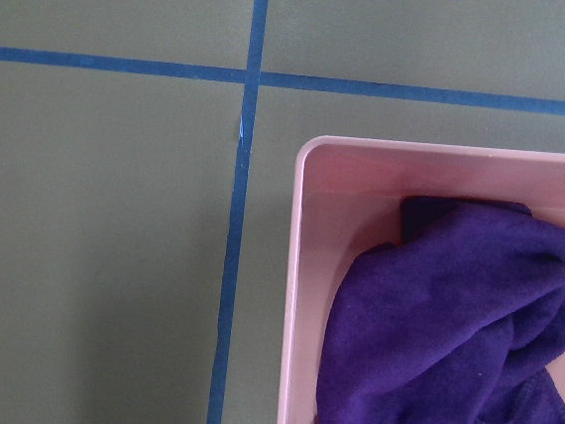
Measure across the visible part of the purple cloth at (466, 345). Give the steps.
Real size ≈ 15.5 cm
Edges: (326, 328), (556, 356)
Size in the image = √((556 − 326)² + (356 − 328)²) = 232 px
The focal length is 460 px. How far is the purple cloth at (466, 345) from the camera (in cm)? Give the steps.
Distance from the camera = focal length × real size / size in the image = 460 × 15.5 / 232 = 30.7 cm
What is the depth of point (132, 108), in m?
0.336
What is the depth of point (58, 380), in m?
0.327
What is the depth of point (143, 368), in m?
0.327
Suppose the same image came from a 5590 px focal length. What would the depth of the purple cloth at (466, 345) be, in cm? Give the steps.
Distance from the camera = focal length × real size / size in the image = 5590 × 15.5 / 232 = 373.5 cm
